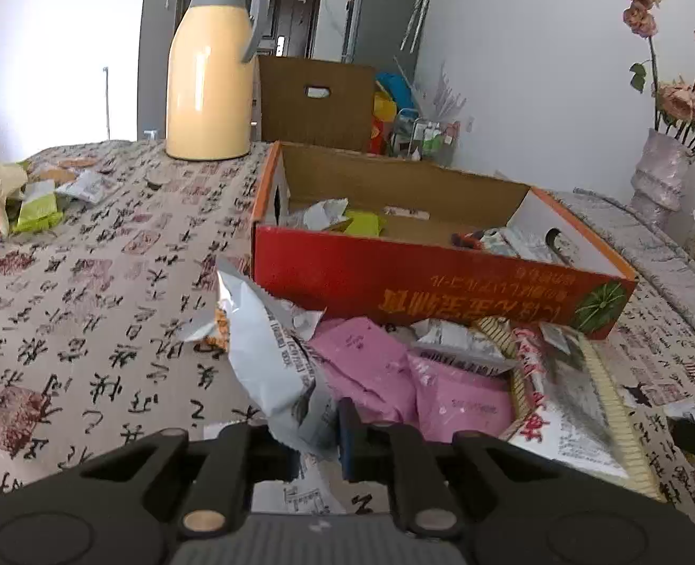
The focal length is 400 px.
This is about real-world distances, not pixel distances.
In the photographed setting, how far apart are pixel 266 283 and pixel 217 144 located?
0.39m

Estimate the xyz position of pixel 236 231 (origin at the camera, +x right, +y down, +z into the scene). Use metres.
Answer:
(-0.106, -0.050, 0.369)

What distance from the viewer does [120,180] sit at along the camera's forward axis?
17.89 inches

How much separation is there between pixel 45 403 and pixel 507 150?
1717 millimetres

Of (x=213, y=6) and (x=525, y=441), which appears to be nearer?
(x=525, y=441)

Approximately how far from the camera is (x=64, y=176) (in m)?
0.41

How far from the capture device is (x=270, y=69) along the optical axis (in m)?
1.05

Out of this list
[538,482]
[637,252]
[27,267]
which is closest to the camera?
[538,482]

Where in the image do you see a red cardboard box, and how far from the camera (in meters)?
(436, 283), 0.261 meters

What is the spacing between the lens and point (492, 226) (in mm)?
493

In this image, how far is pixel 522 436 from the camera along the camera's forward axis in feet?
0.48

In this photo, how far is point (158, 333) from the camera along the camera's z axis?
0.23 m

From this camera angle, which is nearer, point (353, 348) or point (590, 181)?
point (353, 348)

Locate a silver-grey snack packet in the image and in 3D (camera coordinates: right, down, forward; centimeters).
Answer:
[270,357], at (-1.8, 1.8, 9.0)

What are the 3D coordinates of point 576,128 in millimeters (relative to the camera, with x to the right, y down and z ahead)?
(758, -515, 1082)

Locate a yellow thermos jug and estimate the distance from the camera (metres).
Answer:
(208,75), 0.492 metres

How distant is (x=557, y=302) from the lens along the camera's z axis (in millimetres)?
281

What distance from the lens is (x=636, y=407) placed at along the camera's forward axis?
24.4 centimetres

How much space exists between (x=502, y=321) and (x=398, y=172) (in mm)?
256

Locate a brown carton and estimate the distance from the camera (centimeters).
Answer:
(314, 102), 114.6 centimeters

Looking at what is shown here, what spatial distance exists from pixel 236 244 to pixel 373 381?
203 mm
